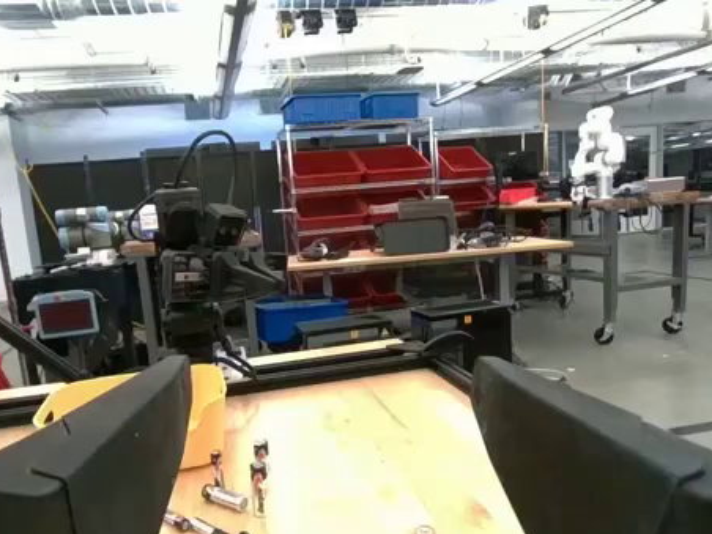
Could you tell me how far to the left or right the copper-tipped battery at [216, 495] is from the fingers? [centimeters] left 8.0
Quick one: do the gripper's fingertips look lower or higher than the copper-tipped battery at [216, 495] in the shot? higher
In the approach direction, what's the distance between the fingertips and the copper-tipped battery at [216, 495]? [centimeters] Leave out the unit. 29.1
